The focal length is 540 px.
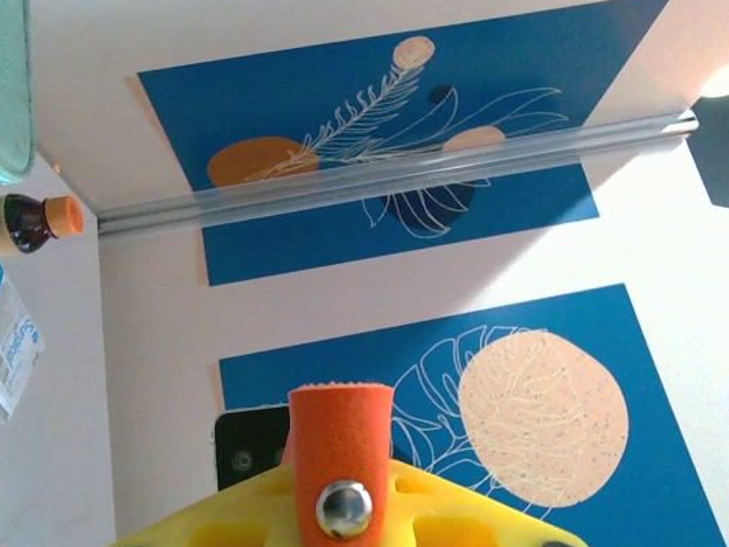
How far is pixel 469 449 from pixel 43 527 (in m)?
0.517

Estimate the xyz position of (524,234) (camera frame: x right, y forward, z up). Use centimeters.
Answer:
(24.9, 85.5, 6.0)

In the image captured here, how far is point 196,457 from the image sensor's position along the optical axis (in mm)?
697

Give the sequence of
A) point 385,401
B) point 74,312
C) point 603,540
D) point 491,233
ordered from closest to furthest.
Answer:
1. point 385,401
2. point 74,312
3. point 603,540
4. point 491,233

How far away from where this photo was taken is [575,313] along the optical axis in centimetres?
81.9

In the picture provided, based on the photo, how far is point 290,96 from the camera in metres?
0.657

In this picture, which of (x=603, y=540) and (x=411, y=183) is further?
(x=411, y=183)

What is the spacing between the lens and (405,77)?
0.677 meters

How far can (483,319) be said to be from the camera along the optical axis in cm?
80.5

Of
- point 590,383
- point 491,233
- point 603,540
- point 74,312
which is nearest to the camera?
point 74,312

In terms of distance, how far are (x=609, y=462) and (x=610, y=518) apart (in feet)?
0.237

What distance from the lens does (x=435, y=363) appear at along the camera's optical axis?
0.776m

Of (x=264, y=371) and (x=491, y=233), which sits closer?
(x=264, y=371)

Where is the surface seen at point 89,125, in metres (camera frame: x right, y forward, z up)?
(-0.321, 0.613, 0.173)

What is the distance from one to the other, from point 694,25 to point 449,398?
583 millimetres

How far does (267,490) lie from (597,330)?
0.820 m

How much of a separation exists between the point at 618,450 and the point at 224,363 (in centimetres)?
56.4

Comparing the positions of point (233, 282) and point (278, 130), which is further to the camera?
point (233, 282)

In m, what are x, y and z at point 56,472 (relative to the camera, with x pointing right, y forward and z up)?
(-0.285, 0.476, -0.185)

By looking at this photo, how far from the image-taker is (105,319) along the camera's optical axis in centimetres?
74.9

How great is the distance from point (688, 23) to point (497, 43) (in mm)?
262

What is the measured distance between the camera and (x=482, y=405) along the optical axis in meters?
0.760

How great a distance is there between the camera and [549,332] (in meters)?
0.806
